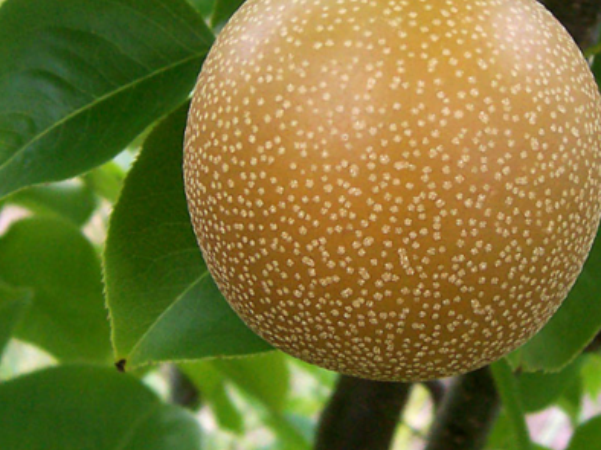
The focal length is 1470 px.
Which is further into the scene, the golden brown fruit or the surface at (67, 138)?
=> surface at (67, 138)
distance the golden brown fruit seen at (395, 165) and the surface at (67, 138)
[inches] Leave out the unit.
=> 3.9
Depth reading at the surface at (307, 115) in inches? Leave out the unit.
=> 9.3
